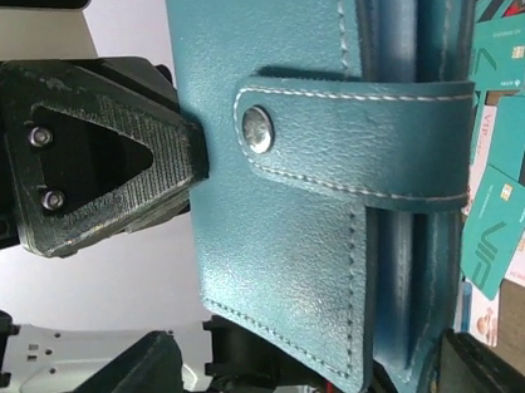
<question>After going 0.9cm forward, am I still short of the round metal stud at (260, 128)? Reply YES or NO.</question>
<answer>YES</answer>
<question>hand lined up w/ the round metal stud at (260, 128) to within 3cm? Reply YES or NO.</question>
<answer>NO</answer>
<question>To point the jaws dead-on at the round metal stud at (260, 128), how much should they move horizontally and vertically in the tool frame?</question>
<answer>1.0cm to the left, 4.0cm up</answer>
